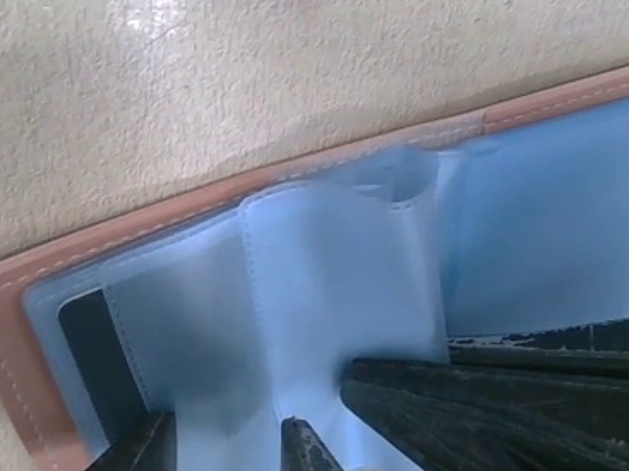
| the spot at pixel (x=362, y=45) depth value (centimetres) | 12.9 |
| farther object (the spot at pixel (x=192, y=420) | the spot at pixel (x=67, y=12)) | spot at pixel (x=192, y=420) |
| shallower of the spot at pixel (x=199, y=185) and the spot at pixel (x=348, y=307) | spot at pixel (x=199, y=185) |
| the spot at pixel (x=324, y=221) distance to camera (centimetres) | 13.8 |
